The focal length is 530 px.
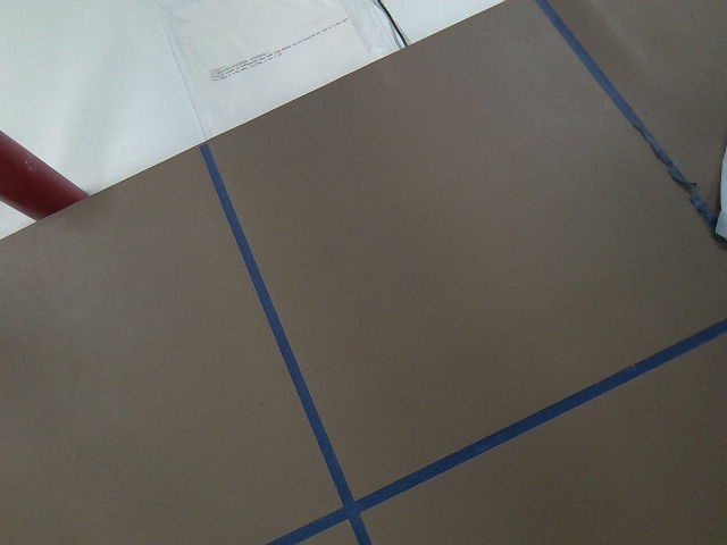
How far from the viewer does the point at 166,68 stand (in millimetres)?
749

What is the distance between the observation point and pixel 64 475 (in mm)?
487

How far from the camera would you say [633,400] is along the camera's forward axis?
17.49 inches

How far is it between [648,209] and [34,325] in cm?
61.3

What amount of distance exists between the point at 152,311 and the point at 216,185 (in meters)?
0.146

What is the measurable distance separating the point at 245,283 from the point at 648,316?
372 millimetres

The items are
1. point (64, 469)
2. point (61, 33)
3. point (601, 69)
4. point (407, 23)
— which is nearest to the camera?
point (64, 469)

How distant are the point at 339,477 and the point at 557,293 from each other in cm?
25.3

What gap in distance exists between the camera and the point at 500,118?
0.542 m

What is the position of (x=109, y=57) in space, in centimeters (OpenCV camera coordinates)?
(-37.3, -32.0, 77.2)

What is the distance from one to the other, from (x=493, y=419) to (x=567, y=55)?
38.3 centimetres

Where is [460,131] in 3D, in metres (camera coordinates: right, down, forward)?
(0.099, -0.149, 0.543)

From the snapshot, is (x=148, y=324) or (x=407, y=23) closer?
(x=148, y=324)

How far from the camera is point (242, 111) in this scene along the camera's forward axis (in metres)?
0.708

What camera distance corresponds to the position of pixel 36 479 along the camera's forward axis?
489 millimetres

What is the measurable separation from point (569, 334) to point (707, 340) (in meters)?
0.113

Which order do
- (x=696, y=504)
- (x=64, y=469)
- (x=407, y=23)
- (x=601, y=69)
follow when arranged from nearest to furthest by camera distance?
(x=696, y=504), (x=64, y=469), (x=601, y=69), (x=407, y=23)

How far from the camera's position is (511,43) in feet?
1.861

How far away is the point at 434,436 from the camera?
1.497 feet

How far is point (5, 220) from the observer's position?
0.676 meters

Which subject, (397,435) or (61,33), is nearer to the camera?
(397,435)

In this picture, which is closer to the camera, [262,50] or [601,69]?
[601,69]

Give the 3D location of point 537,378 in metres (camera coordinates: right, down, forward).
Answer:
(0.151, 0.090, 0.459)
